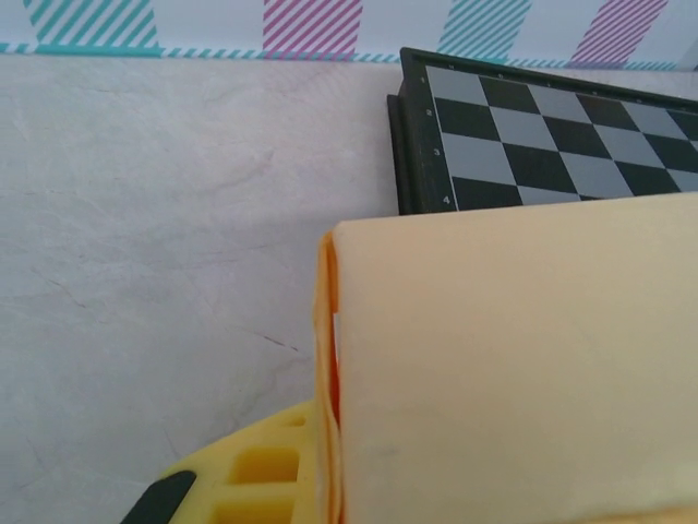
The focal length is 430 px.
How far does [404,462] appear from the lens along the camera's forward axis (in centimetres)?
6.0

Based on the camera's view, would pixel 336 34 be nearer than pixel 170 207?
No

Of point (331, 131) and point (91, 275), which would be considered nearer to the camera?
point (91, 275)

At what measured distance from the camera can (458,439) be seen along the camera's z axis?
0.203 ft

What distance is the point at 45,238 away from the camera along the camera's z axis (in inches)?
8.59

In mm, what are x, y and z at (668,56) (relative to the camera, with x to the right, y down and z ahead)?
(403, -257, 526)

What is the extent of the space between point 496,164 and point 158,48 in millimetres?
293

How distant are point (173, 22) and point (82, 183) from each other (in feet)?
0.60

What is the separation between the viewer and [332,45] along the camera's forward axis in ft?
1.30

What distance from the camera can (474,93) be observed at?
301 millimetres

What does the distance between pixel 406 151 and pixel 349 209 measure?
6.2 centimetres

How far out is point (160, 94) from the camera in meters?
0.30

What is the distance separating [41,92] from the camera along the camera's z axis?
0.936ft

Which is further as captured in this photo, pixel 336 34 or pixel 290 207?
pixel 336 34

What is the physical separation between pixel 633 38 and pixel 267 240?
1.678ft

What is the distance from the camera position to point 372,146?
12.22 inches

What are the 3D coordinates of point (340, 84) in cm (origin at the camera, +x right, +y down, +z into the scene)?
(-0.2, -14.8, 35.3)
